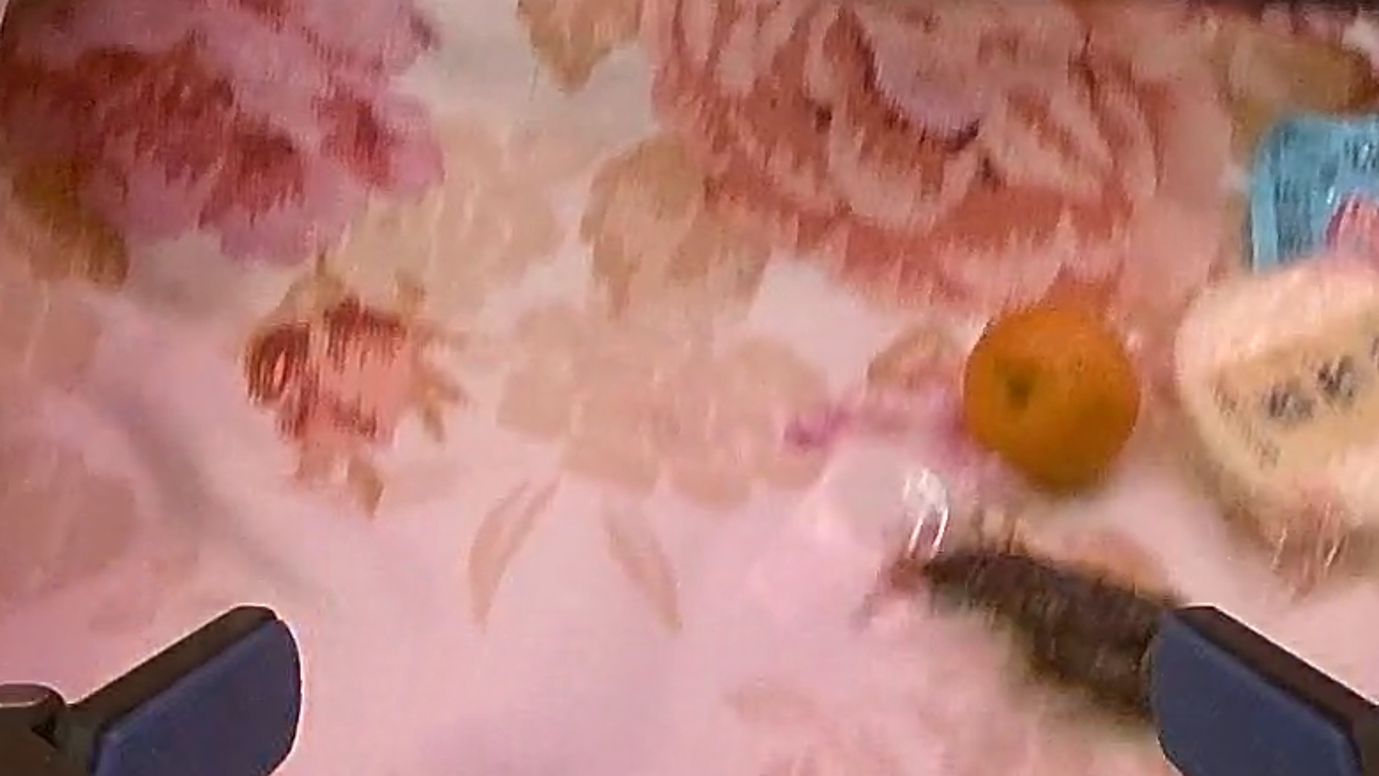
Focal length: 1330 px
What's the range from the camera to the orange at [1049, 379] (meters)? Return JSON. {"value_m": 0.251}
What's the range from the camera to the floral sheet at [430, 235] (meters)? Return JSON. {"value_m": 0.276}
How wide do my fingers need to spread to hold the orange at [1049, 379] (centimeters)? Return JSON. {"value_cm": 3.6}
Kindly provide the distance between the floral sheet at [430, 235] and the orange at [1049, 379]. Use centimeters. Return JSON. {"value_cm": 13.1}
